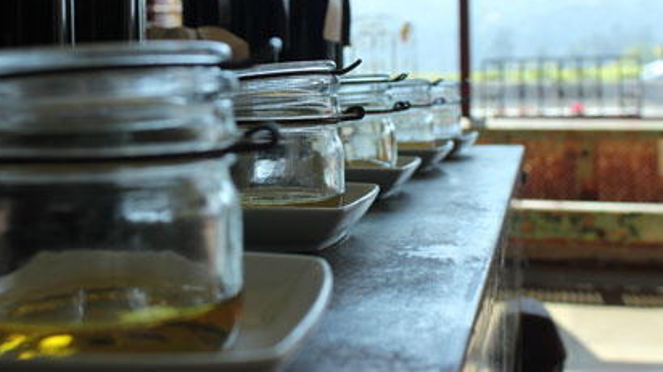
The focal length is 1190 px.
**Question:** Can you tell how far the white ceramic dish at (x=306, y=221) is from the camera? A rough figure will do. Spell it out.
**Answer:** eighty centimetres

